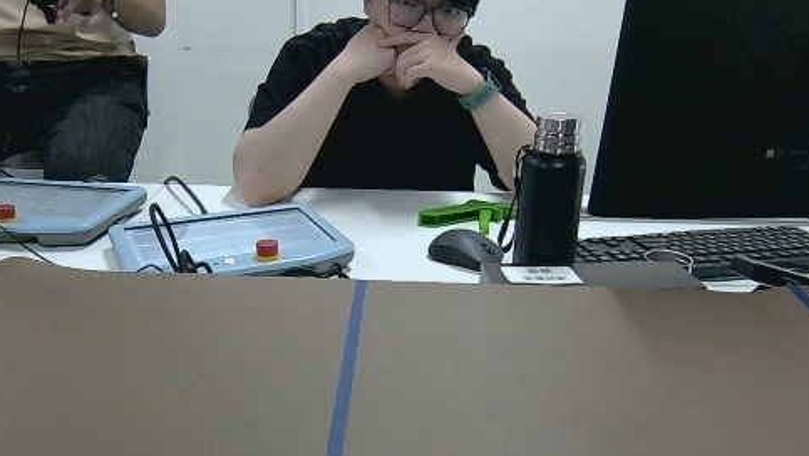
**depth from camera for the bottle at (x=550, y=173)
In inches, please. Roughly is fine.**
approximately 33 inches

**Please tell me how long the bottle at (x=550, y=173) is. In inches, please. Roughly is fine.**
approximately 7 inches

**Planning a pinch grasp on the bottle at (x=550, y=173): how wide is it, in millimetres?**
approximately 71 millimetres

